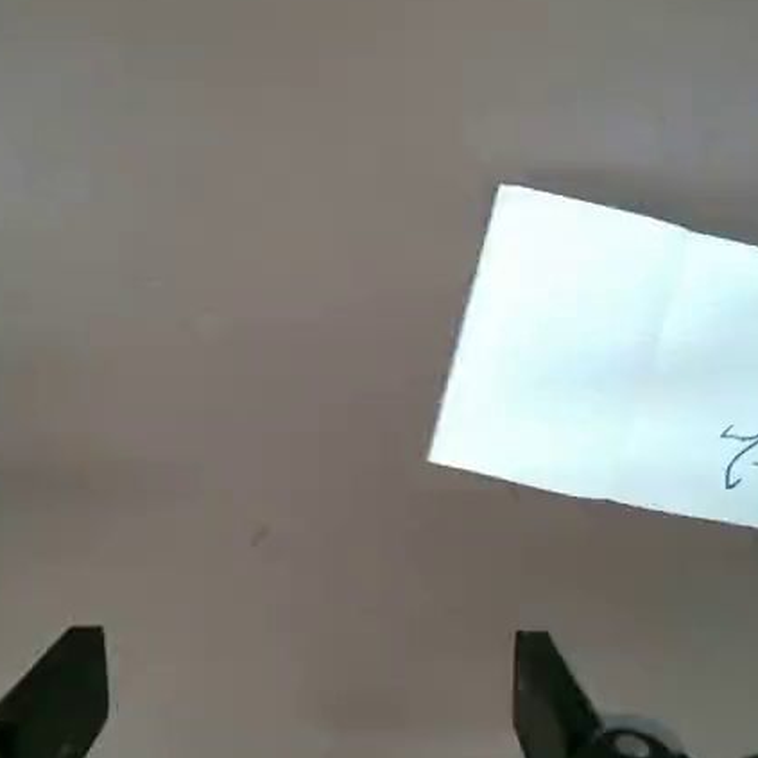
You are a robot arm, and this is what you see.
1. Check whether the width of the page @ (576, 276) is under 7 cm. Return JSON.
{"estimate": false}
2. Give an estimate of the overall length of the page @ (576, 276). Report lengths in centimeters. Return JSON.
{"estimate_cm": 21.2}
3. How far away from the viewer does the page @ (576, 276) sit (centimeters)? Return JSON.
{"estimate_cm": 50.3}
